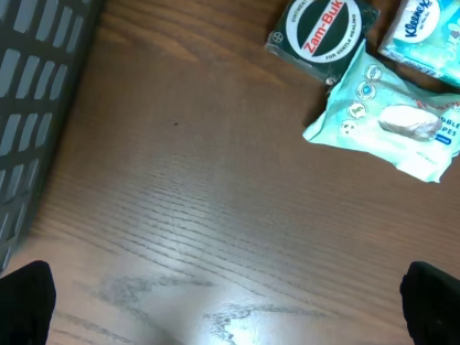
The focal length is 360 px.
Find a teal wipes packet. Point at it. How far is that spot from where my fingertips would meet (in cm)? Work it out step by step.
Where the fingertips would meet: pixel (221, 284), depth ~ 9.5 cm
Teal wipes packet: pixel (389, 119), depth ~ 27.2 cm
Forward = object depth - fingertip depth = 27.2 - 9.5 = 17.7 cm
Right of the fingertips ~ 12.7 cm
Down from the fingertips ~ -6.3 cm
Straight-line distance = sqrt(forward**2 + right**2 + down**2) = sqrt(17.7**2 + 12.7**2 + (-6.3)**2) = 22.7 cm
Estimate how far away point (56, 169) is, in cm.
31.3
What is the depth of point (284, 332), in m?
0.314
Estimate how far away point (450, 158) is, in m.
0.265
